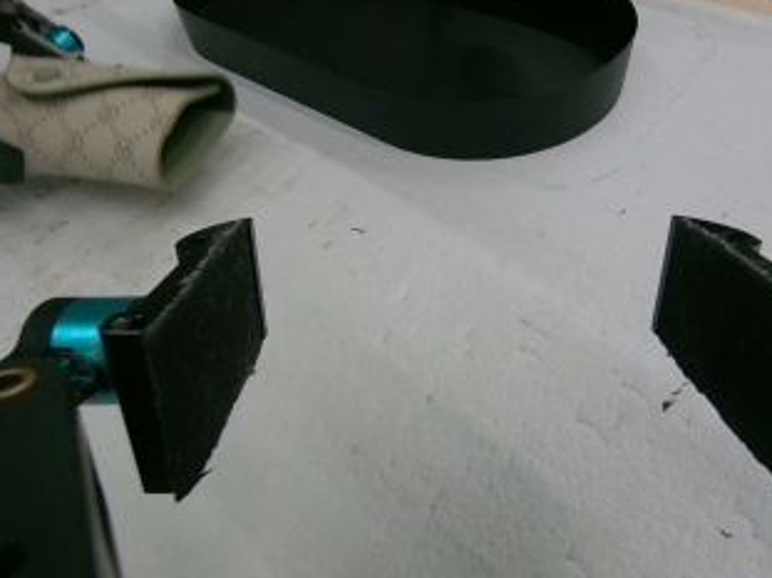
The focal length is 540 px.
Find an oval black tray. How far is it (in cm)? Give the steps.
Pixel: (470, 70)
Endpoints: (234, 70), (624, 70)
Size in pixels = 624 − 234 = 390 px
Real size ≈ 20.9 cm
Distance from the camera = focal length × real size / size in pixels = 540 × 20.9 / 390 = 28.9 cm
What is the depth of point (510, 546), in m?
0.14
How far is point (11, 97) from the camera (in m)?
0.23
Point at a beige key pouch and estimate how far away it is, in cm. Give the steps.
Pixel: (115, 125)
Endpoints: (93, 180), (104, 66)
Size in pixels = √((104 − 93)² + (180 − 66)²) = 115 px
Real size ≈ 4.7 cm
Distance from the camera = focal length × real size / size in pixels = 540 × 4.7 / 115 = 22.1 cm
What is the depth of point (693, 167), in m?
0.23
